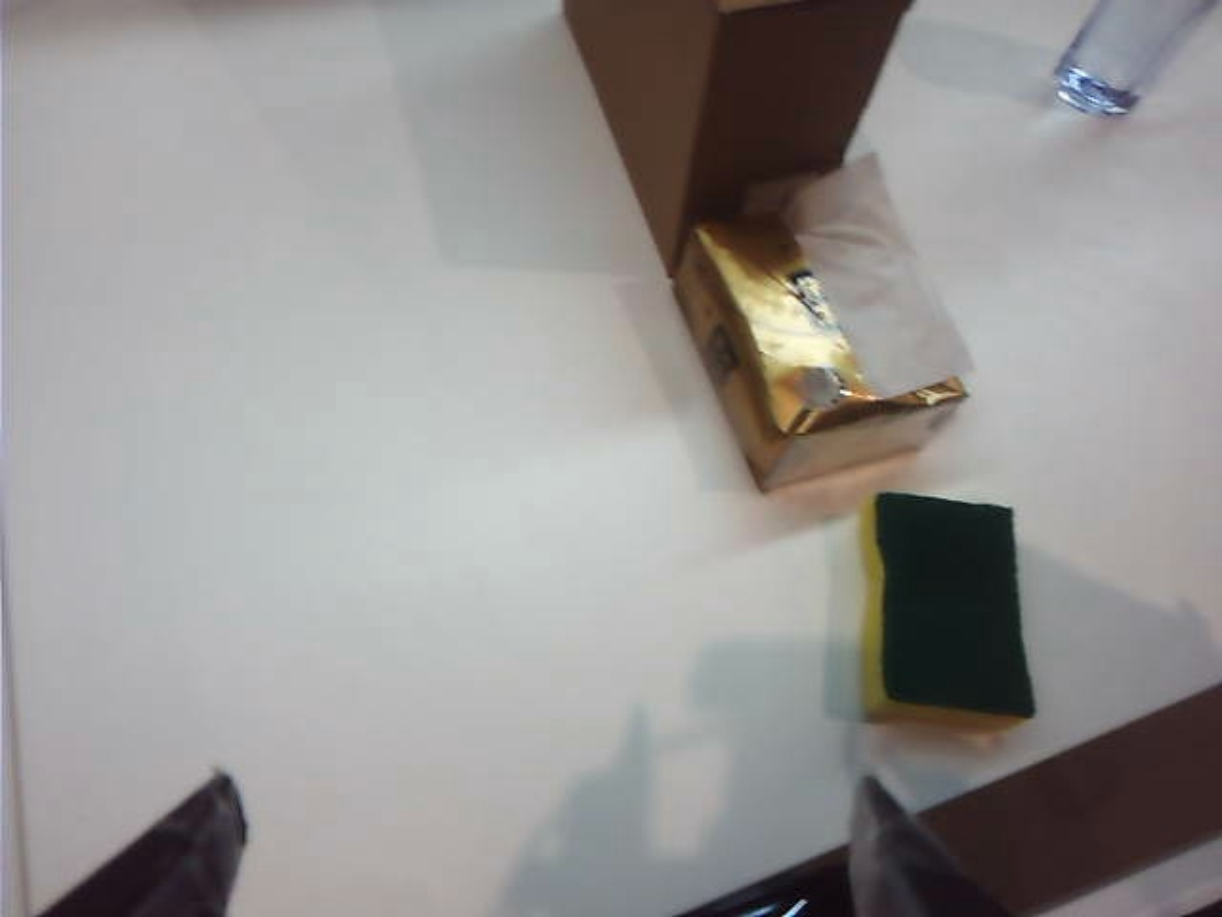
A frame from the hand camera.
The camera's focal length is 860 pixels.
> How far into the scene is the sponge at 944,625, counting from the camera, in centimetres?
39.9 centimetres
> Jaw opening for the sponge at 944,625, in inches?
2.7 inches
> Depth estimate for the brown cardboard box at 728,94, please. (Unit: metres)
0.393 metres
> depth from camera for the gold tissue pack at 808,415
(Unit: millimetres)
409 millimetres
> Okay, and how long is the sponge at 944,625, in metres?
0.105 metres
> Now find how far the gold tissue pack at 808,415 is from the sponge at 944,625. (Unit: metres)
0.114 metres
